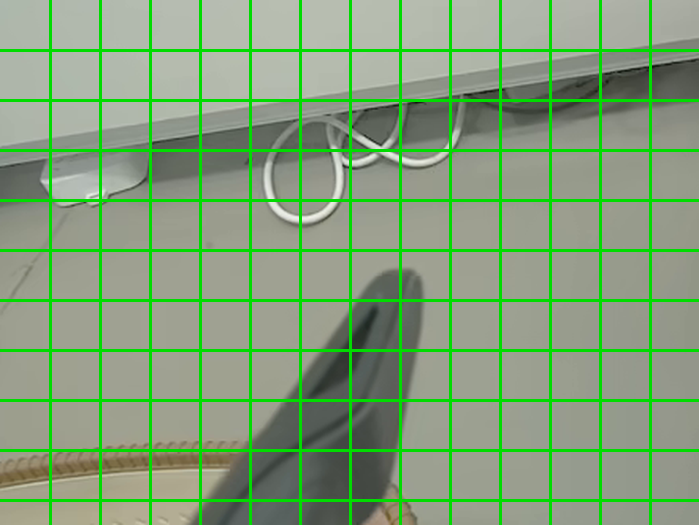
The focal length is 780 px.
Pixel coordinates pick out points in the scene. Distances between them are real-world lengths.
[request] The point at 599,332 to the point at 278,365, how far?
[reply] 24.6cm
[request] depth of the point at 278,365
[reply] 62.7cm
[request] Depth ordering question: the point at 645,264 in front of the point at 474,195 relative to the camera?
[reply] Yes
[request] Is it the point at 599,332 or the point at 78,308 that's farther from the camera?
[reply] The point at 78,308
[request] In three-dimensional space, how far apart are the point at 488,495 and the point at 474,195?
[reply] 28.6cm
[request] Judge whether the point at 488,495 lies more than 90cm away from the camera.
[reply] No
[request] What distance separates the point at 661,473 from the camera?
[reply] 45.1cm
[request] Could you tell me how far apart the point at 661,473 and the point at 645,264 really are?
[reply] 17.7cm
